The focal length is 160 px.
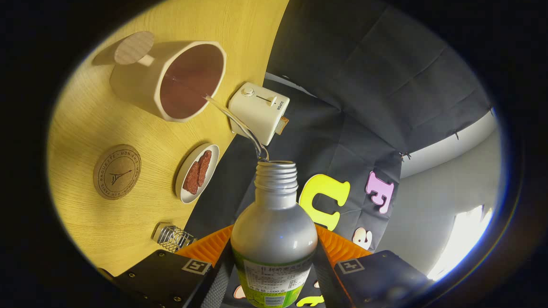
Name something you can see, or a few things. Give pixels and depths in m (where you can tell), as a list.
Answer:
- wooden table (91, 116)
- little wire rack (172, 237)
- round cork coaster (117, 171)
- clear bottle (274, 235)
- small white toaster (259, 110): 0.429 m
- cream cup (177, 80)

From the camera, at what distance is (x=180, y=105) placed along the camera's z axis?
4.39 inches

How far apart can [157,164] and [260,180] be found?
23.9cm

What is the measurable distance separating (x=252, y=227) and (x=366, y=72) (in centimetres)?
100.3

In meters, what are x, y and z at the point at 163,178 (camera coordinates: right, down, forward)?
(-0.229, 0.054, 0.261)

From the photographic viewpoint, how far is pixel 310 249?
0.086 metres

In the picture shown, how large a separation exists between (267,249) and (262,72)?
70.4 cm

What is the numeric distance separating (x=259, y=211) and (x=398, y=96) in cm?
109.5

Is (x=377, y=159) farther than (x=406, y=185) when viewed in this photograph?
No

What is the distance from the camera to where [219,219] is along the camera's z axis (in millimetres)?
616

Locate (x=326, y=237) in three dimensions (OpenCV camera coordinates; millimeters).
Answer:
(42, 75, 101)

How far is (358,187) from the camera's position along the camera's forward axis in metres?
0.874

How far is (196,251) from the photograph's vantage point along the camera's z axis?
0.255ft

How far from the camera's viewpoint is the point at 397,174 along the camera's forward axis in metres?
1.051

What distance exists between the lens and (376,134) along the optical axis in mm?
1083

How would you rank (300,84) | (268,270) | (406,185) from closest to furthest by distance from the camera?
(268,270), (300,84), (406,185)

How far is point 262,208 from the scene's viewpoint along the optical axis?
9.6 cm

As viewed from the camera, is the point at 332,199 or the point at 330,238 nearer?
the point at 330,238
